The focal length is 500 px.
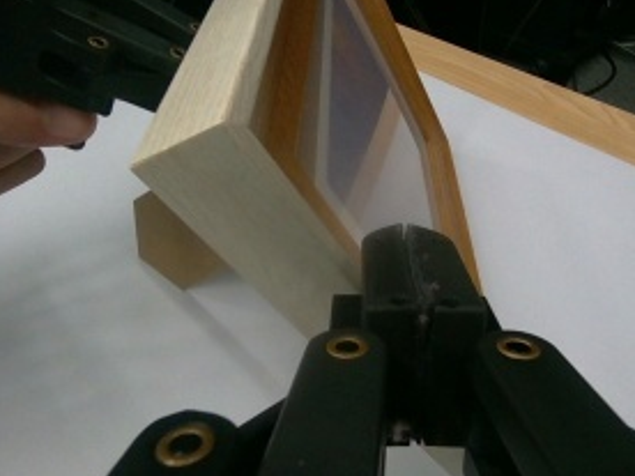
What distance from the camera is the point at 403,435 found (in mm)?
82

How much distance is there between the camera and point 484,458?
7.1 cm

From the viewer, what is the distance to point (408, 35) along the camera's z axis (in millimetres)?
557

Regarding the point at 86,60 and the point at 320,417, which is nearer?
the point at 320,417

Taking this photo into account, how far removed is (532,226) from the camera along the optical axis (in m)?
0.31

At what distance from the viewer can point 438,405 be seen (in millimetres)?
78

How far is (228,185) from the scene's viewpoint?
88 millimetres

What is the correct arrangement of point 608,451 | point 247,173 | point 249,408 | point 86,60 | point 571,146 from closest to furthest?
1. point 608,451
2. point 247,173
3. point 86,60
4. point 249,408
5. point 571,146

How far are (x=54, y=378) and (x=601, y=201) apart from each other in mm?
348

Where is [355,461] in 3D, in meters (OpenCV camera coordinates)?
(0.004, 0.023, 0.052)

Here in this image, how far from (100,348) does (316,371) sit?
0.25m

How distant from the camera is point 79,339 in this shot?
290 millimetres

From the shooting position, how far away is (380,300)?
8.1 centimetres

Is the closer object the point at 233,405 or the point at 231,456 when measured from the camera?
the point at 231,456

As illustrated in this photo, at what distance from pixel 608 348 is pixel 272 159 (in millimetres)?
237

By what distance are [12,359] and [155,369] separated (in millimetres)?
83

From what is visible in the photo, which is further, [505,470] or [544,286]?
[544,286]

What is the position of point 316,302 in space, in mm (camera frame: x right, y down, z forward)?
(0, 15, 113)

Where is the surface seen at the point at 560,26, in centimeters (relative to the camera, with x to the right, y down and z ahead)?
(69.5, -60.7, 138.6)

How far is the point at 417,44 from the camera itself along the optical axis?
21.25 inches

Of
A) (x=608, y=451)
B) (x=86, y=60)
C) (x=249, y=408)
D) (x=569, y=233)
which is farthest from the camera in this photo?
(x=569, y=233)

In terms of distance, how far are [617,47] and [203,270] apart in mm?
1894

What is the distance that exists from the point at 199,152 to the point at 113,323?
24.1 centimetres
